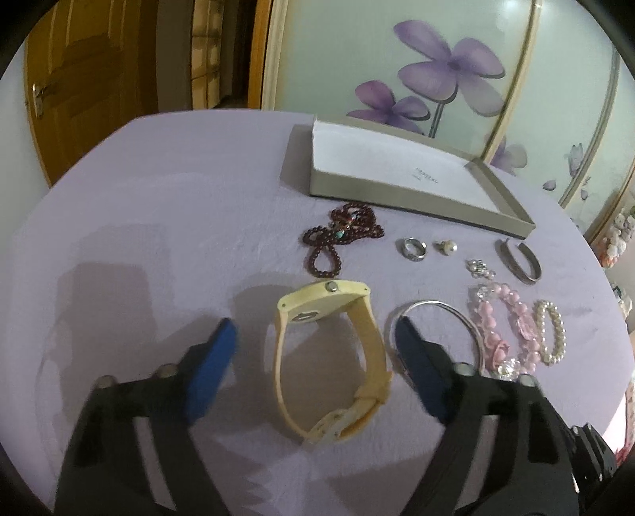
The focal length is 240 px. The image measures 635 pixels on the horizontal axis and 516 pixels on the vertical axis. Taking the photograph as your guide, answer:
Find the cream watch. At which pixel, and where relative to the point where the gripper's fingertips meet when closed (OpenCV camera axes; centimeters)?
(337, 358), offset (1.1, 1.8, -0.8)

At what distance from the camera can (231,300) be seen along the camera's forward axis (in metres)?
0.135

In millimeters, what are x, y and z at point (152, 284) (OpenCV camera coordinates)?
(-106, 17, 131)

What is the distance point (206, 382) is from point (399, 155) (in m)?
0.344

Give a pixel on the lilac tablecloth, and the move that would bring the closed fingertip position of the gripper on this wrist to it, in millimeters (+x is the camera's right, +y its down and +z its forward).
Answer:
(166, 222), offset (-119, -64, 36)

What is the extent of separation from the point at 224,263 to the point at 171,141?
0.804ft

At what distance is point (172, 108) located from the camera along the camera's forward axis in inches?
60.90

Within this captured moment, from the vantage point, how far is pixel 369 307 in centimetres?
11.5

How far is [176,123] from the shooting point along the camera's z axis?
1.027 feet

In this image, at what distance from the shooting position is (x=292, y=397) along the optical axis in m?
0.106

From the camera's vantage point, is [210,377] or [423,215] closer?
[210,377]

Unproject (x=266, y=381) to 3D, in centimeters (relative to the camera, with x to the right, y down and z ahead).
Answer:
(-2.5, 6.1, 10.9)

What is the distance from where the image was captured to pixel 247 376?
0.356 feet

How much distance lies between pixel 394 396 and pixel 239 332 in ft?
0.299

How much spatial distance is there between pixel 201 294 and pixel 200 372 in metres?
0.072

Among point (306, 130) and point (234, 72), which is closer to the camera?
point (306, 130)

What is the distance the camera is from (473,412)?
0.049 m

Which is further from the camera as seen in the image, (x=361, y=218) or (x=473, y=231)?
(x=473, y=231)

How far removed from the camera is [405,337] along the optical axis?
0.098 metres

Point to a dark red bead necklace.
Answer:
(341, 236)
